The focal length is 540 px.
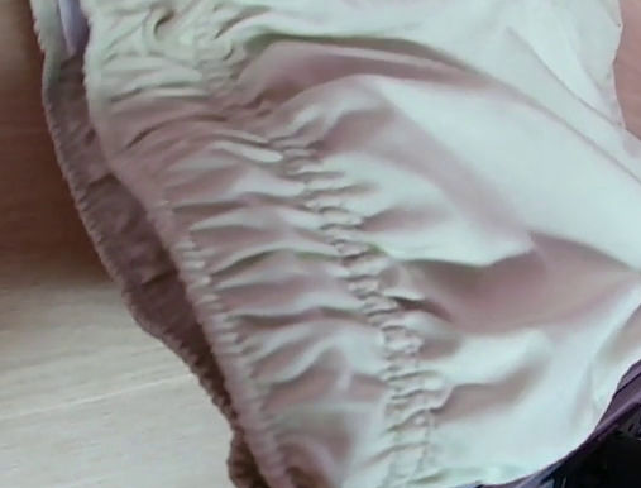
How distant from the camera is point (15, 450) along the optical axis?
0.479 ft

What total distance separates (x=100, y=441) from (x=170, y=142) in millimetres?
110

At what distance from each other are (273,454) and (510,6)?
0.272 m

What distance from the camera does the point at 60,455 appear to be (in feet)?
0.511

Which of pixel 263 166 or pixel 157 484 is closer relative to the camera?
pixel 263 166

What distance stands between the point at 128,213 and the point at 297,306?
49 millimetres

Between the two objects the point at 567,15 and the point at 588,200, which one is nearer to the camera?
the point at 588,200

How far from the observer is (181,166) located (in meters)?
0.117

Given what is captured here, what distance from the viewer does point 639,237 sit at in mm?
241

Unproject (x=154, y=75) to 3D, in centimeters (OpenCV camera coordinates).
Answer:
(-4.7, -4.9, 14.2)

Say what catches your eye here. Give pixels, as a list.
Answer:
- cream-beige garment [367,183]

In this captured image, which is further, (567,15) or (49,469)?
(567,15)

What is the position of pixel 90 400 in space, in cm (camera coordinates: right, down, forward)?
(-7.8, 5.3, 16.3)

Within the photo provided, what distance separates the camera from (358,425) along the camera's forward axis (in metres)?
0.099

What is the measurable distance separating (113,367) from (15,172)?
7.3 centimetres

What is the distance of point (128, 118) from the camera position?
129 mm

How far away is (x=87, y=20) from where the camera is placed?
0.133 metres

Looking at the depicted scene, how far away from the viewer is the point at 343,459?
3.68 inches
